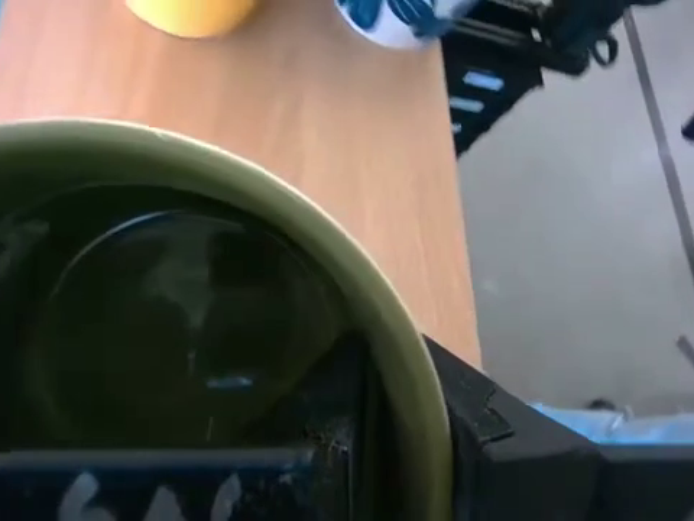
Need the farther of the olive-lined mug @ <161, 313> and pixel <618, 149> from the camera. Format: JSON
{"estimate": "pixel <618, 149>"}

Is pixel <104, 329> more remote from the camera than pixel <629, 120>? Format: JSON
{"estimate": false}

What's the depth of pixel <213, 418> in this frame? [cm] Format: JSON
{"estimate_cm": 14.1}

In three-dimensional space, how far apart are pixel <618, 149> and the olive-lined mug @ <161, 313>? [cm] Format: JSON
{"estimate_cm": 222.0}

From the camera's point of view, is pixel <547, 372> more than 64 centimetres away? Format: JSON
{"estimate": true}

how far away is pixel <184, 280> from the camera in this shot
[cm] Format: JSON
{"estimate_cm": 13.6}

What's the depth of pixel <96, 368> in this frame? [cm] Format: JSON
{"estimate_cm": 13.3}

